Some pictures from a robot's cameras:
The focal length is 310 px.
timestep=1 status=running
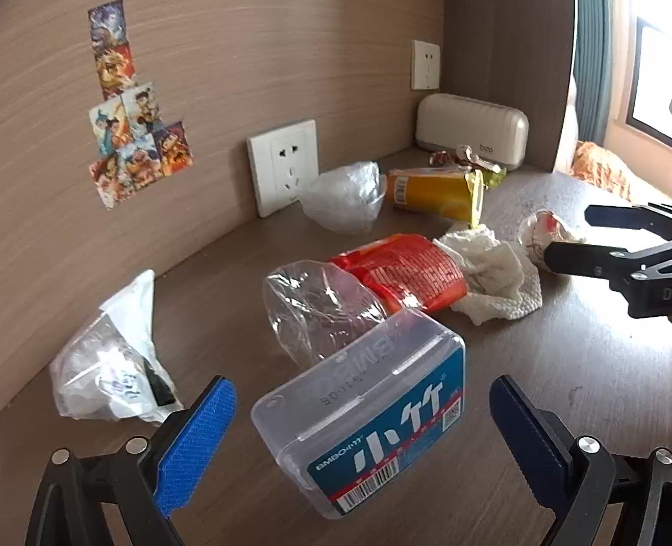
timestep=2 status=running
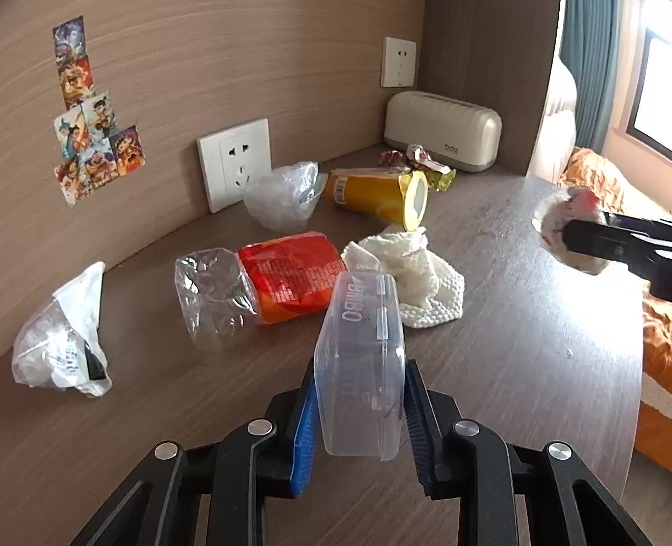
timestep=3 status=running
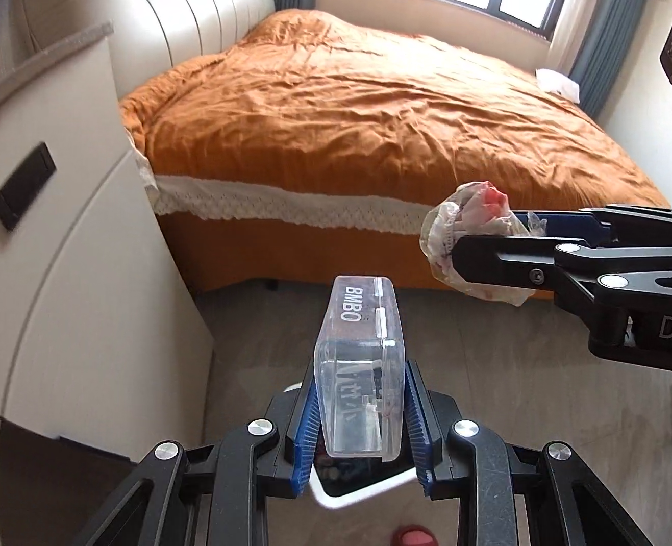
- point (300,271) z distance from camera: 75.7 cm
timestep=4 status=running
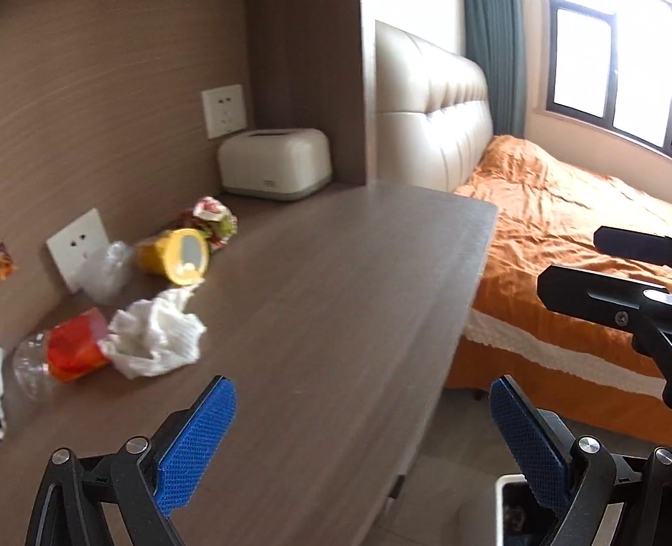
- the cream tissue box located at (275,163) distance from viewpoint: 41.5 cm
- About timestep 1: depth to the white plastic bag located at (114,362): 13.4 cm
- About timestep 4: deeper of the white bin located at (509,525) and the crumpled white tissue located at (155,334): the white bin
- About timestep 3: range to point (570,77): 161.2 cm
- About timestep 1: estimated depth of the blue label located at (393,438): 10.0 cm
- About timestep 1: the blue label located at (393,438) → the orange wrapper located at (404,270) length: 9.5 cm
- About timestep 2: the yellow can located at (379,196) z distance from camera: 26.8 cm
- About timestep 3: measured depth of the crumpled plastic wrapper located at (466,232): 11.2 cm
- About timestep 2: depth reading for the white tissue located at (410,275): 20.4 cm
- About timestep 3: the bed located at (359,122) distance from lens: 57.8 cm
